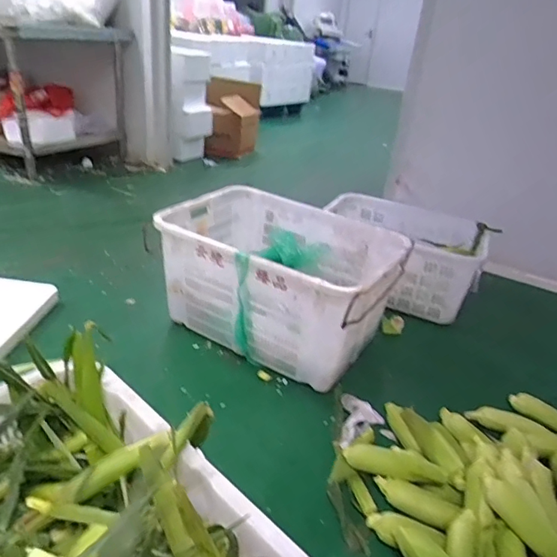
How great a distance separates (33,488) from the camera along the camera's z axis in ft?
2.229

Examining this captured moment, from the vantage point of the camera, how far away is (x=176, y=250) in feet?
4.543

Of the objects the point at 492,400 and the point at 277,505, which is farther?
the point at 492,400

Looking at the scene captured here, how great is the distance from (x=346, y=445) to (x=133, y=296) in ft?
3.054

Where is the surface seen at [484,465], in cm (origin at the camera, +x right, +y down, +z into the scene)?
(45.0, 40.7, 103.9)

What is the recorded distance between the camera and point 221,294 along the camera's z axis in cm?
137.2

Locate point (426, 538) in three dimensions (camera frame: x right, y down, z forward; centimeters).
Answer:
(27.0, 47.6, 87.0)

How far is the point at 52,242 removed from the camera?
1.945m

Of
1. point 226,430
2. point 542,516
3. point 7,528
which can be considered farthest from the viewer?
point 226,430

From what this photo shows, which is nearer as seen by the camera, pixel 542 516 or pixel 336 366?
pixel 542 516

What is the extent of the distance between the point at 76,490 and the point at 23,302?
105.2 centimetres

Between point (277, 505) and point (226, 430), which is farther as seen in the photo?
point (226, 430)

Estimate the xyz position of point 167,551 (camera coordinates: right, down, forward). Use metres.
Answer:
(-0.127, 0.315, 0.549)

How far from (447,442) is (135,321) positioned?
1.012m

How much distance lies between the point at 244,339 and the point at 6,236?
1.186m

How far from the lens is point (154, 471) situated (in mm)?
538

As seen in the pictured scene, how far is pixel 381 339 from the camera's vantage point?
168.9 centimetres

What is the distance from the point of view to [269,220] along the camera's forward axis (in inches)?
66.50

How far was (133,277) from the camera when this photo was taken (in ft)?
5.841

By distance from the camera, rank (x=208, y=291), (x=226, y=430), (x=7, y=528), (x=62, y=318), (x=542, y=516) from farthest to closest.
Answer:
(x=62, y=318) > (x=208, y=291) > (x=226, y=430) > (x=542, y=516) > (x=7, y=528)

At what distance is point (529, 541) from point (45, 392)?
2.906 ft

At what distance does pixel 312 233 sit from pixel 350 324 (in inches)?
21.77

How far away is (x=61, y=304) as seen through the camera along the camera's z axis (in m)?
1.636
